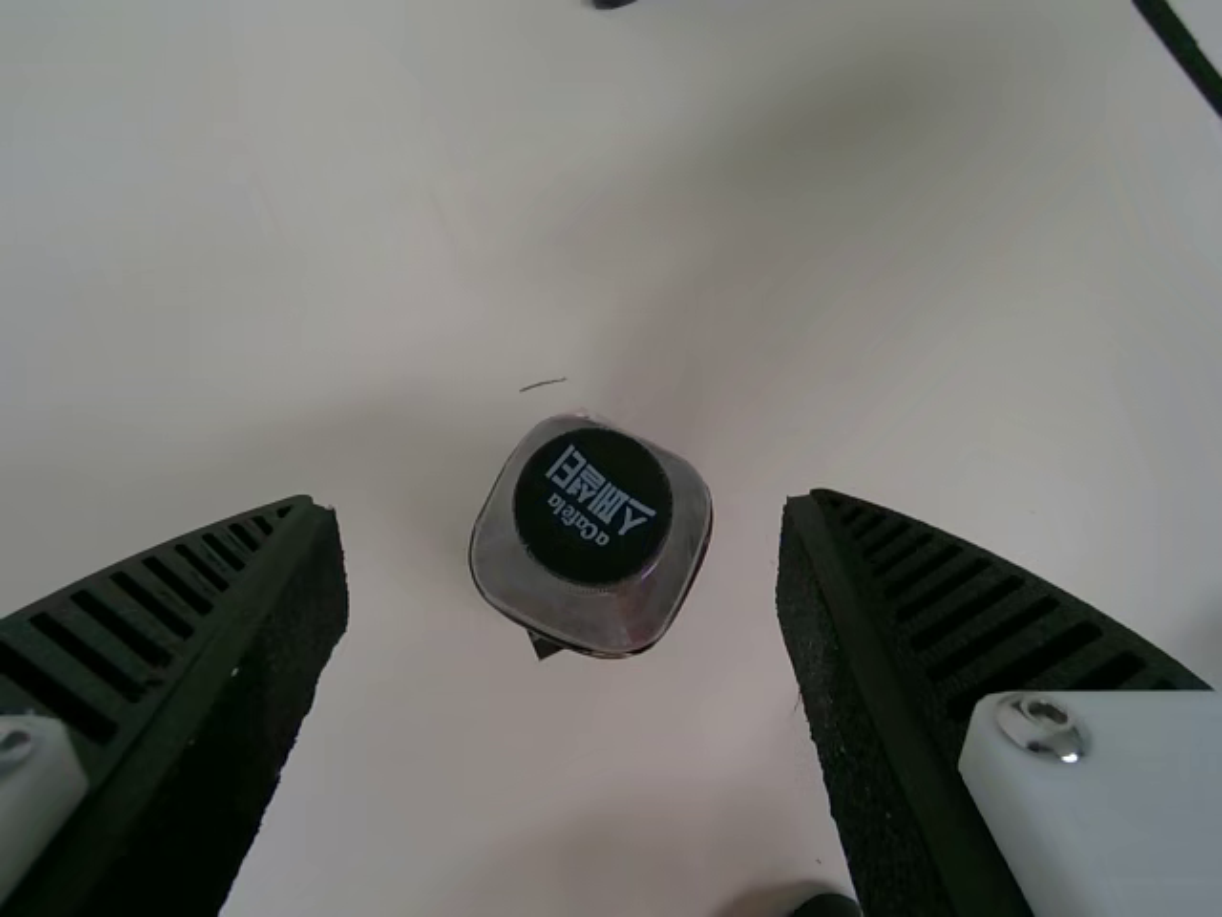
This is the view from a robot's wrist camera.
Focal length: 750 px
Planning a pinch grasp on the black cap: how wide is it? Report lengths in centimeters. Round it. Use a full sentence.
The real width of the black cap is roughly 4 cm.
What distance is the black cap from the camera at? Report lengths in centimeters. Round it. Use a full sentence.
The distance between the lens and the black cap is 18 cm.
